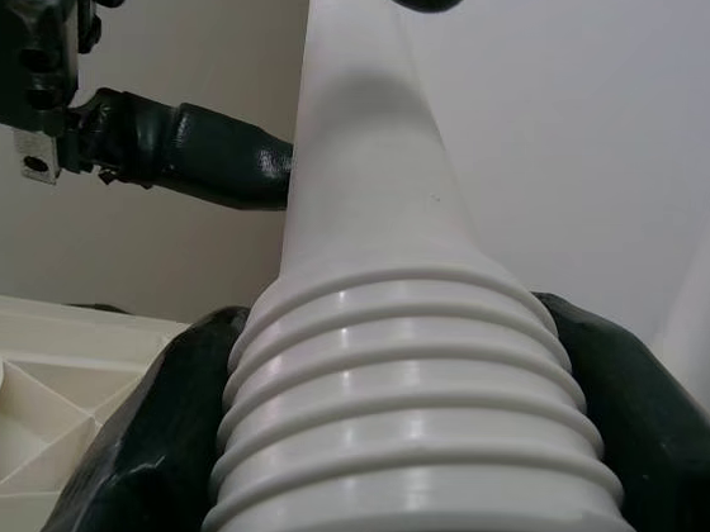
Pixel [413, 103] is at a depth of 4in.
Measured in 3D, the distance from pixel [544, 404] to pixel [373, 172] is 2in.
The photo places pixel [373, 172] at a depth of 3in.
